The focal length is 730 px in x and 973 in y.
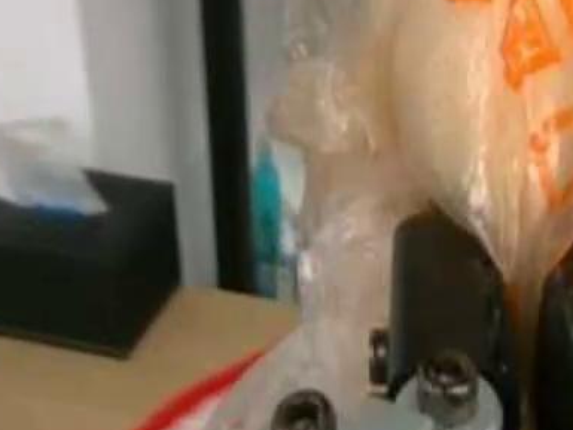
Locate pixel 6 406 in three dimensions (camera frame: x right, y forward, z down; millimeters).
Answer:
(-250, 727, 132)

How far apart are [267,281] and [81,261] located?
0.383m

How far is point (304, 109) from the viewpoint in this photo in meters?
0.146

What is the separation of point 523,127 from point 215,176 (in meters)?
0.864

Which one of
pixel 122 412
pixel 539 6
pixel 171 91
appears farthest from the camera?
pixel 171 91

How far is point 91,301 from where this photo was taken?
0.752 m

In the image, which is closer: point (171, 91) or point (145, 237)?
point (145, 237)

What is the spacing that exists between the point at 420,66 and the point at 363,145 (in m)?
0.020

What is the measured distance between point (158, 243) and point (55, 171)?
0.368 feet

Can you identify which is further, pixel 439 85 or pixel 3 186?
pixel 3 186

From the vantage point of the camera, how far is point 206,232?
1114 millimetres

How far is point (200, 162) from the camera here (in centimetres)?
107.3

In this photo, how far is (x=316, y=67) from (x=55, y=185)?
65.7 cm

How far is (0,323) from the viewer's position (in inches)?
31.60

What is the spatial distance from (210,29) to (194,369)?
31.7 centimetres

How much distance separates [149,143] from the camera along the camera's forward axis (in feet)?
3.130

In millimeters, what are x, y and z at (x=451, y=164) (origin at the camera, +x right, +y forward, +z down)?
(26, 114, -6)

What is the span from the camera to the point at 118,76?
879 mm

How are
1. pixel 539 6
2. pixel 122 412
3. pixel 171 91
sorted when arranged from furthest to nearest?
pixel 171 91, pixel 122 412, pixel 539 6

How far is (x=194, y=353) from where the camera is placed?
768 millimetres

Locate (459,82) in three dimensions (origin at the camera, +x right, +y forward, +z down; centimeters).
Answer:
(2.8, 11.4, -1.6)

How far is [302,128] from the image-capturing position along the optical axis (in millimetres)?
145
